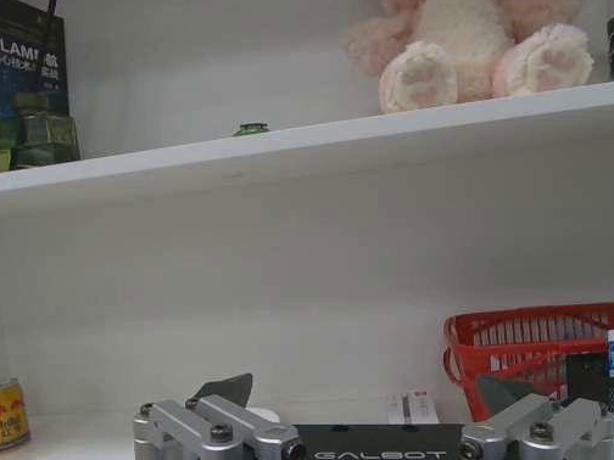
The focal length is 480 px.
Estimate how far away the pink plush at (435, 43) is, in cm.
47.8
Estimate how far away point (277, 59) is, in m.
0.660
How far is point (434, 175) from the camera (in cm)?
64.4
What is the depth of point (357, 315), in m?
0.682
